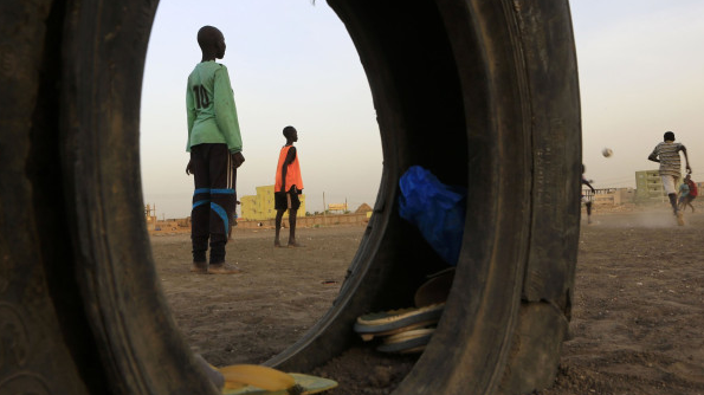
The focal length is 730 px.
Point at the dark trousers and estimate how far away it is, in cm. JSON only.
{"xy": [212, 200], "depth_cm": 430.4}
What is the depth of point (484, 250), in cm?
169.5
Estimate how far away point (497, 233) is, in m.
1.699
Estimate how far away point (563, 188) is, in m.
1.769
